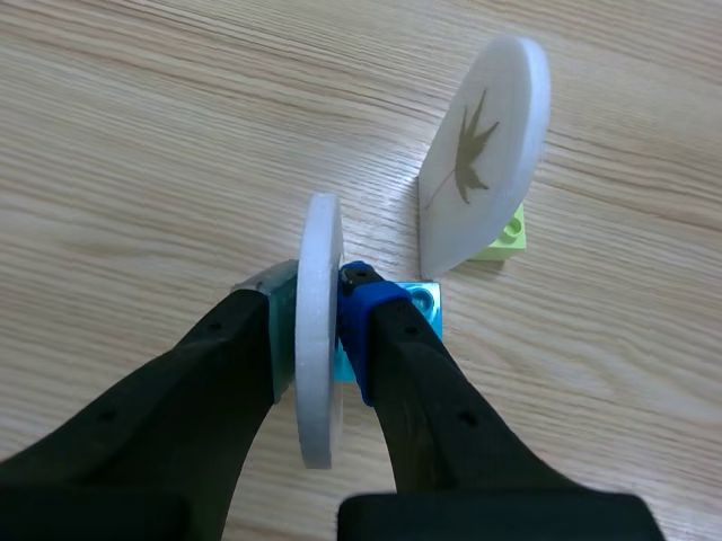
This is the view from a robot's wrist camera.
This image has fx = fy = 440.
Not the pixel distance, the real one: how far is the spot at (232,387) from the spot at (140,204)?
about 134 mm
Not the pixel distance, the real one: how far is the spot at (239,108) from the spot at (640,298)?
about 209 mm
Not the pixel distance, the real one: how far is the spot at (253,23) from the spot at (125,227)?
about 118 mm
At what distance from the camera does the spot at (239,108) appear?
about 205 mm
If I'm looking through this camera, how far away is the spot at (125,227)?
about 185 mm
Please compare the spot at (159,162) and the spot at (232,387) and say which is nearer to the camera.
the spot at (232,387)
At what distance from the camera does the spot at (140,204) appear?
about 188 mm
